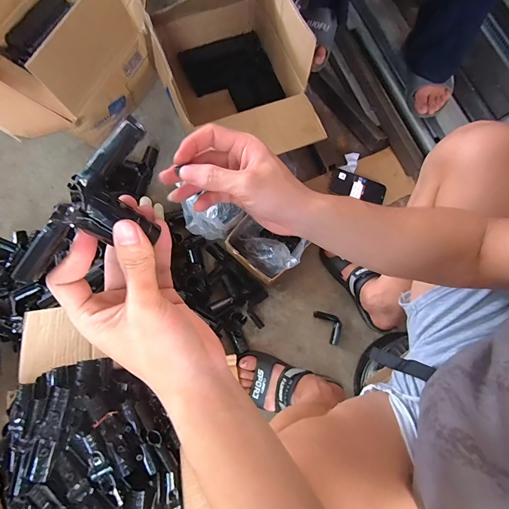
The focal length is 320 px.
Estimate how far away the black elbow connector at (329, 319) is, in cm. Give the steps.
Opposite edges: (316, 310), (337, 345)
Actual size across the line of sight ≈ 9.4 cm
Size in the image = sqrt((337 - 316)^2 + (345 - 310)^2) = 41 px
Depth = focal length * actual size / size in the image = 320 * 9.4 / 41 = 73.4 cm
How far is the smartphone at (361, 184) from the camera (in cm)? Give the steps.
Opposite edges: (330, 180), (386, 192)
Actual size across the line of sight ≈ 14.9 cm
Size in the image = sqrt((386 - 330)^2 + (192 - 180)^2) = 57 px
Depth = focal length * actual size / size in the image = 320 * 14.9 / 57 = 83.6 cm
